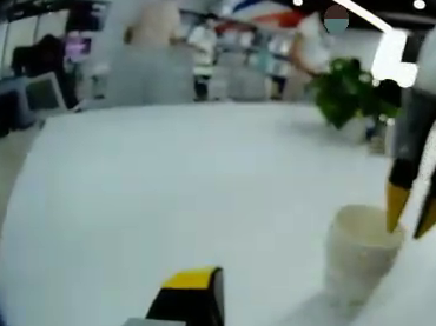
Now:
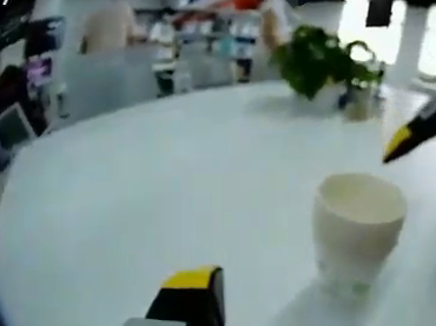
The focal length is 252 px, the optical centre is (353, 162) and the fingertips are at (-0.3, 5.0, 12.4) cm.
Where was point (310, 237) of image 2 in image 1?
[321, 254]
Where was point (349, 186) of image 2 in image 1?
[362, 216]
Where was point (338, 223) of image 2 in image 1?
[347, 246]
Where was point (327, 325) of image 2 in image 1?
out of view
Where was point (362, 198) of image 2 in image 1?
[372, 227]
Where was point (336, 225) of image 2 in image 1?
[344, 247]
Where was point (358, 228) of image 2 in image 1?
[363, 252]
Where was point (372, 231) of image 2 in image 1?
[372, 255]
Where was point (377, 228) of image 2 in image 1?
[376, 253]
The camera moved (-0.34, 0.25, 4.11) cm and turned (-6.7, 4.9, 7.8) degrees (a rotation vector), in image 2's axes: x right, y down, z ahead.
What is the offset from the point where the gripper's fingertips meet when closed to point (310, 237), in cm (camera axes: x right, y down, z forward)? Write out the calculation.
Match in image 1: (321, 254)
Lens distortion: too large to triangulate
Depth ~ 30.3 cm
Right of the camera ~ -5.4 cm
Down from the camera ~ 9.4 cm
From the fingertips = (right, down, depth) - fingertips = (-5.4, 9.4, 30.3) - (-0.3, 5.0, 12.4) = (-5.1, 4.4, 17.9) cm
Between the fingers? no
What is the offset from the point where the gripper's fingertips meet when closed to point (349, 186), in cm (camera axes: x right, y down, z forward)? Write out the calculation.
Match in image 1: (362, 216)
Lens distortion: small
Without the rotation = (362, 216) rotated by (6.7, -4.9, -7.8) degrees = (346, 186)
Shift in x = 346 - 349 = -3 px, too small to triangulate
Depth ~ 21.2 cm
Right of the camera = (x - centre x) * depth / focal length = (349 - 353) * 21.2 / 252 = -0.3 cm
Down from the camera = (y - centre y) * depth / focal length = (186 - 162) * 21.2 / 252 = 2.0 cm
From the fingertips = (right, down, depth) - fingertips = (-0.3, 2.0, 21.2) - (-0.3, 5.0, 12.4) = (0.0, -3.0, 8.8) cm
Between the fingers? no
